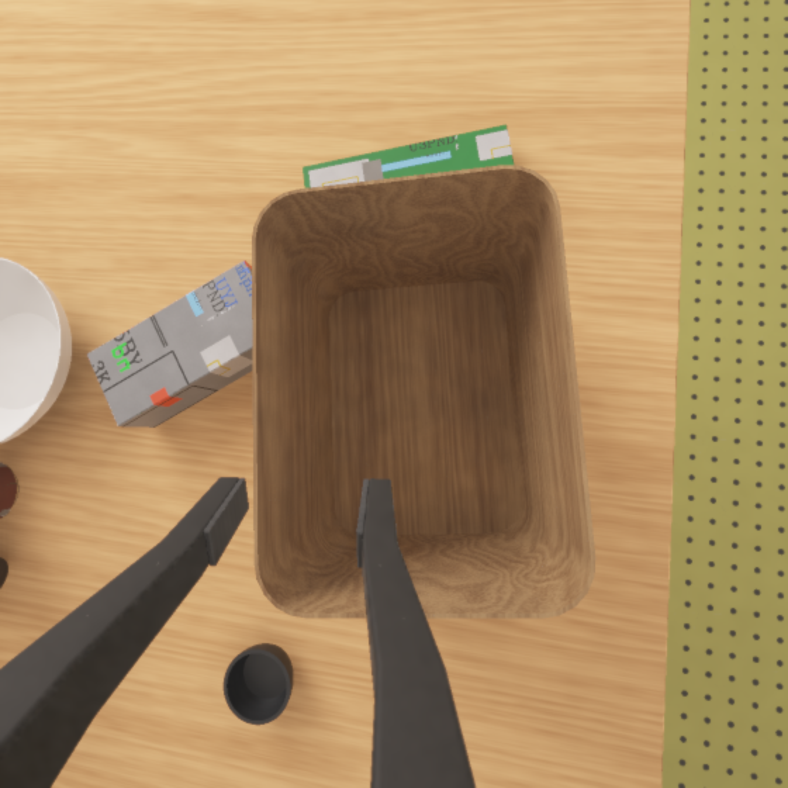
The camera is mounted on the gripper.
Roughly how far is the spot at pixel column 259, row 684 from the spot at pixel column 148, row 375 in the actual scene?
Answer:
Roughly 252mm.
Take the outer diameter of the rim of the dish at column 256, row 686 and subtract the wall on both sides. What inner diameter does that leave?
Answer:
Roughly 45mm.
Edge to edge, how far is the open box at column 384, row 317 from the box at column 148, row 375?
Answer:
Roughly 24mm.
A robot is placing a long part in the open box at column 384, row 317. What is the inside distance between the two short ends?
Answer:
Roughly 198mm.
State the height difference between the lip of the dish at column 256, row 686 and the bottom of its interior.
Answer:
Roughly 17mm.
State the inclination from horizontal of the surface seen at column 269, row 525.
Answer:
Roughly 90 deg.
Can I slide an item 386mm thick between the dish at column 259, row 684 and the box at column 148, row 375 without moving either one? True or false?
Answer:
False.
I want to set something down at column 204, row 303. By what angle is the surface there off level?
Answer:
Roughly 0 deg.
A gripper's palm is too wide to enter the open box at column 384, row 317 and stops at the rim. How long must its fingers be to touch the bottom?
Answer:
Roughly 133mm.
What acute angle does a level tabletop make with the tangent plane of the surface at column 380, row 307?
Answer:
Roughly 0 deg.
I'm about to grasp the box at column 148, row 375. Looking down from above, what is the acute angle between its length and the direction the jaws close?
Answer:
Roughly 30 deg.
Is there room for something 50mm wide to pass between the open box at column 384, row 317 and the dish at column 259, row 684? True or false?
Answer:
True.
